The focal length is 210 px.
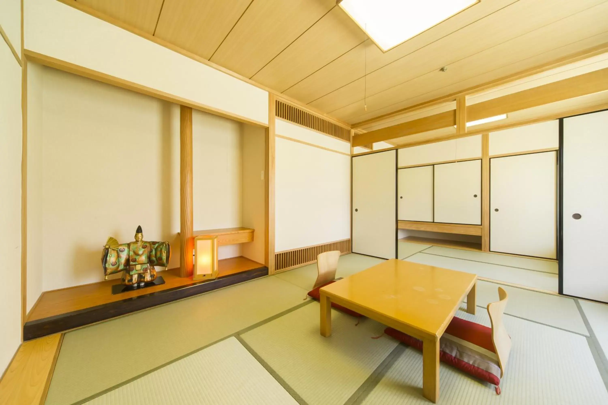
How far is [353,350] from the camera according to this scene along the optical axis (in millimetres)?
1591

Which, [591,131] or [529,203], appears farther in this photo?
[529,203]

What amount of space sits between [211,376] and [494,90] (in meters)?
4.67

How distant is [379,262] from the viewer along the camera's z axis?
3.86 metres

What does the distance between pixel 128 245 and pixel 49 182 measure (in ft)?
3.29

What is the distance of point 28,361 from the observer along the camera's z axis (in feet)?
4.66

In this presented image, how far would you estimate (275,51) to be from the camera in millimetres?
2383

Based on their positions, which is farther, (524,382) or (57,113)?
(57,113)

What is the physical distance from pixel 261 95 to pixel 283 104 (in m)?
0.42

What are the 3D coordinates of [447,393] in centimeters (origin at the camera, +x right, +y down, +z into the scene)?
(85, 113, 123)

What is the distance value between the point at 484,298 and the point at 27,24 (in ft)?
16.5

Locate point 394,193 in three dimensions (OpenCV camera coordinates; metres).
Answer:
(1.64, -0.17, 3.75)

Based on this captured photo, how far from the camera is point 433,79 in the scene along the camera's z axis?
284cm

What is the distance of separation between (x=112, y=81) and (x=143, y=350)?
2.36 meters

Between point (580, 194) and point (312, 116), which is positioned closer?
point (580, 194)

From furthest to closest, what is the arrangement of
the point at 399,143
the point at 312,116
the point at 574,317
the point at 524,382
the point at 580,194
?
1. the point at 399,143
2. the point at 312,116
3. the point at 580,194
4. the point at 574,317
5. the point at 524,382

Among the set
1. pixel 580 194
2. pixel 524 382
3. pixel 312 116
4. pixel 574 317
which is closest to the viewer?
pixel 524 382

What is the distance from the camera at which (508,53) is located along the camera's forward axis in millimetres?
2338

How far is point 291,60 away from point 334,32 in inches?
25.0

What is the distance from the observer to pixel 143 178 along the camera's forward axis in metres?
2.74

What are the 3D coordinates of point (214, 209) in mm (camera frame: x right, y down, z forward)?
(-1465, 114, 3385)

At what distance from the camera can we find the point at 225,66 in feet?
8.73

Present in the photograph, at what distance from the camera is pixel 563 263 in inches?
98.0
